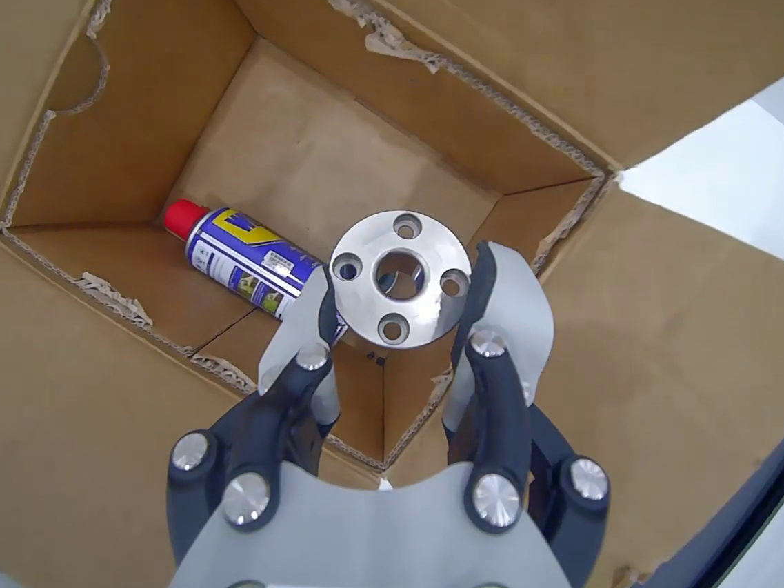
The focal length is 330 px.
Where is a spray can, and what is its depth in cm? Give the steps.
Location: (245, 259)
Edges: (215, 281), (254, 220)
Size in pixels = √((254 − 215)² + (281 − 220)²) = 72 px
Actual size ≈ 6.3 cm
Distance from the camera = focal length × actual size / size in pixels = 330 × 6.3 / 72 = 28.9 cm
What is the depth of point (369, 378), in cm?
31.3
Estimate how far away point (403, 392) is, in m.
0.26
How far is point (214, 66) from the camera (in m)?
0.29
